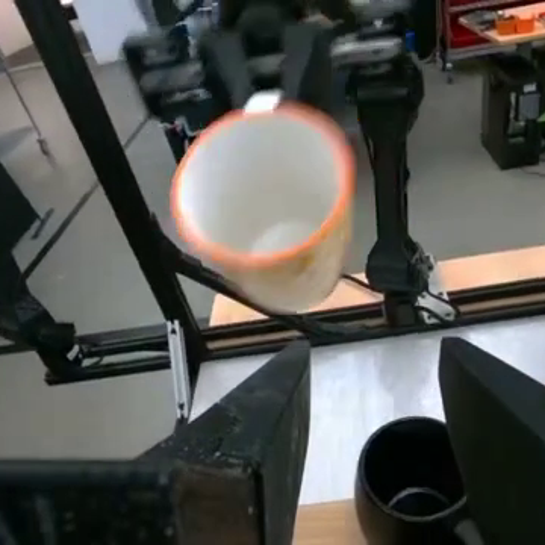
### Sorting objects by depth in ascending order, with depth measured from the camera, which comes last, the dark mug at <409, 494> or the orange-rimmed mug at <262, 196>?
The dark mug.

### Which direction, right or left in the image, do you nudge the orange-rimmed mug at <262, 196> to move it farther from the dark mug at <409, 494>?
Left.

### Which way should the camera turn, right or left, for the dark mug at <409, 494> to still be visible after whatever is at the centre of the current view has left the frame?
Right.

